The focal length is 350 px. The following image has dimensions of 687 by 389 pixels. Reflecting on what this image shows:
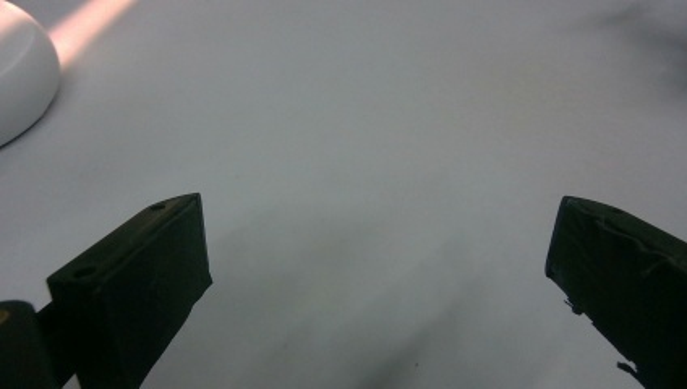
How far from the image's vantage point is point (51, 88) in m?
0.180

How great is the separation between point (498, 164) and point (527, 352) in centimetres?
9.9

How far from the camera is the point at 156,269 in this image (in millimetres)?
70

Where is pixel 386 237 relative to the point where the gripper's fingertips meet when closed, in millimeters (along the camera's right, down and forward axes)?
(10, 12, 44)

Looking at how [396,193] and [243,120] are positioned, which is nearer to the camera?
[396,193]

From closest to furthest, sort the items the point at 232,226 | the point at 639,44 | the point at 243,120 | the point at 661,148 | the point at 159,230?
the point at 159,230 → the point at 232,226 → the point at 243,120 → the point at 661,148 → the point at 639,44

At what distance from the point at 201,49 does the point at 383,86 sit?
12.2 cm

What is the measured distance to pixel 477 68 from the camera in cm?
25.0

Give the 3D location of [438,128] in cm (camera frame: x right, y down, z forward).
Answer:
(5.5, -3.9, 20.7)

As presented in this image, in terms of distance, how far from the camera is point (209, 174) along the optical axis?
16.9 centimetres

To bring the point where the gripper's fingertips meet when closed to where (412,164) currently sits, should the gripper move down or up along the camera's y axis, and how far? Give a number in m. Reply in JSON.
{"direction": "up", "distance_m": 0.024}

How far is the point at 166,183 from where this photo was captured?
16.3 cm

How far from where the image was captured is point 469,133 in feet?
0.678

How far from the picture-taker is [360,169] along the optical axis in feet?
0.593

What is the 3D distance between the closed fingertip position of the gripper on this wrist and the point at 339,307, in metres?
0.044

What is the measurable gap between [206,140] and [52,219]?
73 mm

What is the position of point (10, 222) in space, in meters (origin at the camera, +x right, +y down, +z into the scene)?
(-0.137, 0.011, 0.143)

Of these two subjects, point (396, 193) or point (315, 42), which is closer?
point (396, 193)

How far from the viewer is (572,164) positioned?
20.0 cm

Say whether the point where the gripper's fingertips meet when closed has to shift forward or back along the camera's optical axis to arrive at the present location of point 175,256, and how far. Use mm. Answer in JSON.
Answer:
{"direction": "back", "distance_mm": 37}

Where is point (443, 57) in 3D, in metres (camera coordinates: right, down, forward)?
(0.072, -0.100, 0.255)

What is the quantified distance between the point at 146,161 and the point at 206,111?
0.145 feet

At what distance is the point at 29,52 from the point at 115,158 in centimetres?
6.5

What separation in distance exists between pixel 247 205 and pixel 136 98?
0.327 feet

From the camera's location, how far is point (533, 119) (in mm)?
222

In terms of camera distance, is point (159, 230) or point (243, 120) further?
point (243, 120)

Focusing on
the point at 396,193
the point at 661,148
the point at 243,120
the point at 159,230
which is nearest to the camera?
the point at 159,230
